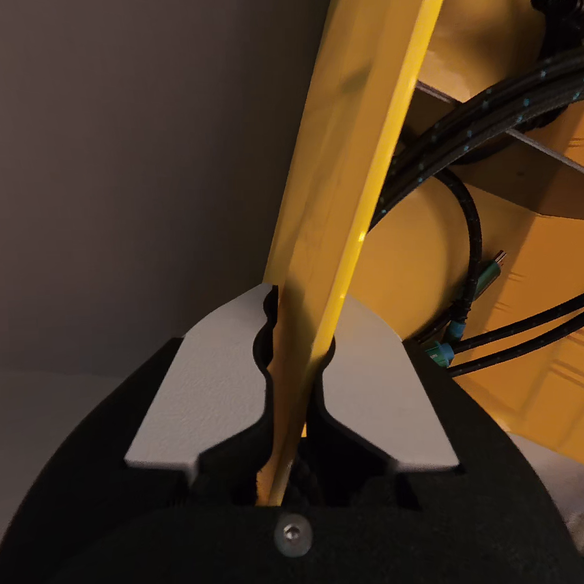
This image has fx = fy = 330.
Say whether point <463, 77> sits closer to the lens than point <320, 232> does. No
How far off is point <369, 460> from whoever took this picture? Approx. 6.3 centimetres
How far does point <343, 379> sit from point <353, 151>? Approx. 5.9 centimetres
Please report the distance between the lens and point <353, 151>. Approx. 8.6 centimetres
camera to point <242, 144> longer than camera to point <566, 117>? No
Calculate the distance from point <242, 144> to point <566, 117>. Approx. 19.6 centimetres
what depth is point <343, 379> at Approx. 8.1 centimetres
